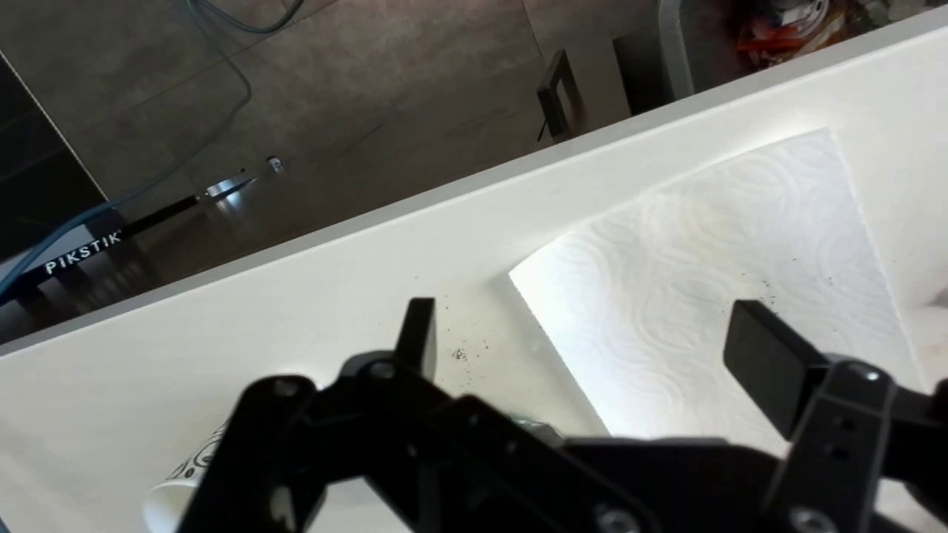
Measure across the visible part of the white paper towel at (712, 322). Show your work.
True size ≈ 17.7 cm
Edges: (581, 386), (872, 245)
Apparent size = √((872 - 581)² + (386 - 245)²) = 323 px
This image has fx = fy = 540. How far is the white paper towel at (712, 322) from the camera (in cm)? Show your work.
Depth = focal length × true size / apparent size = 540 × 17.7 / 323 = 29.6 cm
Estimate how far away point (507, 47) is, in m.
1.05
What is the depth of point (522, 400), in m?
0.38
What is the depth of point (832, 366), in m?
0.12
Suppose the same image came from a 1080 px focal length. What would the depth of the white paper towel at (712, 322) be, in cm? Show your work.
Depth = focal length × true size / apparent size = 1080 × 17.7 / 323 = 59.2 cm
